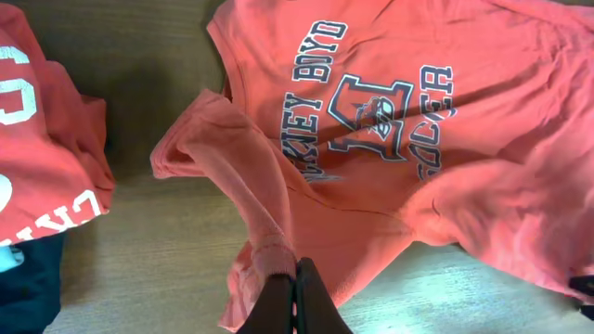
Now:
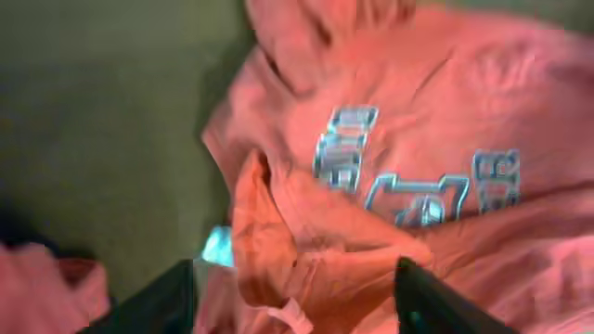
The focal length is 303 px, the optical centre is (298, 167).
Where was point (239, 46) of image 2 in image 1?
out of view
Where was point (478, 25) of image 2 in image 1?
out of view
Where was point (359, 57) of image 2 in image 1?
out of view
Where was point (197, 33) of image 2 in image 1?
out of view
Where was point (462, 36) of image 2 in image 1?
out of view
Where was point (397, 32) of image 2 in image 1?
out of view
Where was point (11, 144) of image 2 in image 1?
out of view
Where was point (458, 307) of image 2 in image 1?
on the gripper
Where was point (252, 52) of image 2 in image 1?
out of view
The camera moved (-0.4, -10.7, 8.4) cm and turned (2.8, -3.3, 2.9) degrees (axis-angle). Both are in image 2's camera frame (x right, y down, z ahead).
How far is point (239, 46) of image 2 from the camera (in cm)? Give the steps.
In image 1: out of view, so can't triangulate
Estimated depth ≈ 28.4 cm
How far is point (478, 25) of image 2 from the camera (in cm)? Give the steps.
In image 1: out of view, so can't triangulate
Estimated depth ≈ 32.2 cm
